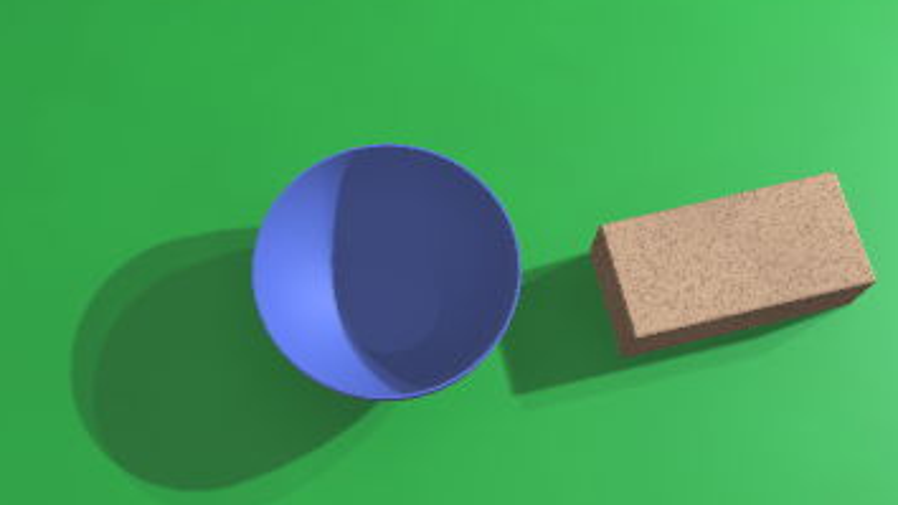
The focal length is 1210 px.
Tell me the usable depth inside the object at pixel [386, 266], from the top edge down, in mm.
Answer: 44 mm
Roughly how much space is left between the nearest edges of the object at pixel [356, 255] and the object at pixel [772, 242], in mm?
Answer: 37 mm
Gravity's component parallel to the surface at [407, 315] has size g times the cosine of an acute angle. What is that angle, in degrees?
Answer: 90°
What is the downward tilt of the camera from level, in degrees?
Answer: 70°
